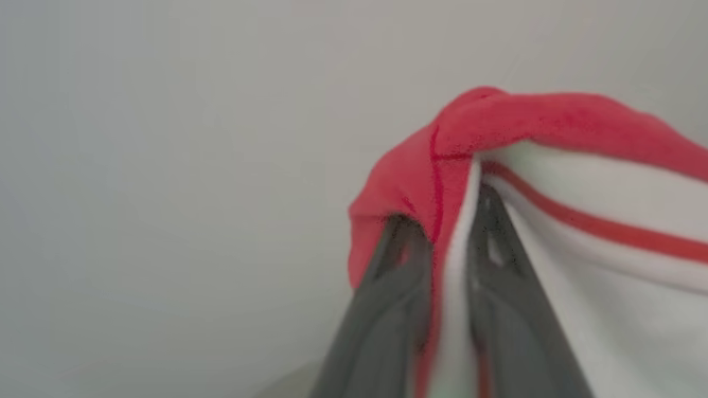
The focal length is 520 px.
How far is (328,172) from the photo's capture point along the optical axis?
548 millimetres

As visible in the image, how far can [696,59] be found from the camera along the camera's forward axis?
0.420 m

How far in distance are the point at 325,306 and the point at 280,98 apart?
308mm

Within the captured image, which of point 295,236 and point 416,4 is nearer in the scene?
point 416,4

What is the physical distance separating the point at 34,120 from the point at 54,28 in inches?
4.27

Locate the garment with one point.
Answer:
(653,255)

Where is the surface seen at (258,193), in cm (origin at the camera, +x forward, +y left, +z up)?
(57.6, 9.6, 0.8)

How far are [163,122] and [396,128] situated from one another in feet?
0.713

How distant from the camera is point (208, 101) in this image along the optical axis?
0.501m

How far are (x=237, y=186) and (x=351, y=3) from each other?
0.239 meters

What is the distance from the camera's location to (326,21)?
1.421 ft

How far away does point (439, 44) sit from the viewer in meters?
0.436

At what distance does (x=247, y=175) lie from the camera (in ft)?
1.838

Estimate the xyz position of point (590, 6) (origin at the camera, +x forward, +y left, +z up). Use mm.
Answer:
(396, -198, 161)

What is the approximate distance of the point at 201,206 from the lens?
598 mm

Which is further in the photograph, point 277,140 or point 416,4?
point 277,140

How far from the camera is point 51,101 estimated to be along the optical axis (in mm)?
519
